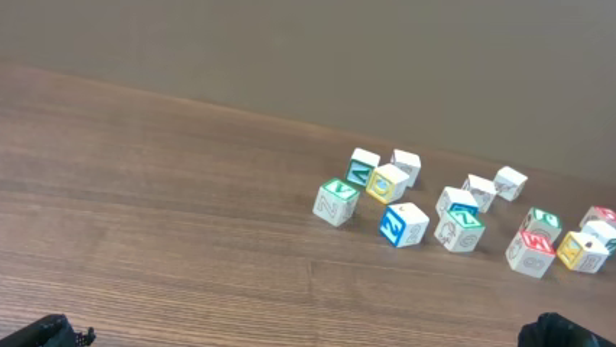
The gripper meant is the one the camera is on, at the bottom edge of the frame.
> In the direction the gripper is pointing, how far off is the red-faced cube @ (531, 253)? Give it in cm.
Still 29.4 cm.
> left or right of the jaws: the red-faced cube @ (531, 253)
Going by the photo, right.
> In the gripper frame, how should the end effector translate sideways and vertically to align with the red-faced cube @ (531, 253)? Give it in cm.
You'd move 21.4 cm right and 19.0 cm down.
